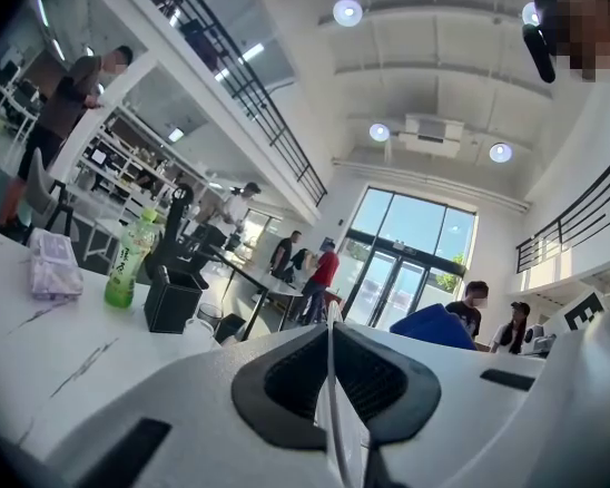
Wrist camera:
depth at pixel [372, 265]	4.46 m
extra depth of pixel [366, 230] over pixel [424, 283]	1.20 m
camera depth of pixel [376, 176]	5.07 m
pixel [337, 186] distance to camera	5.59 m
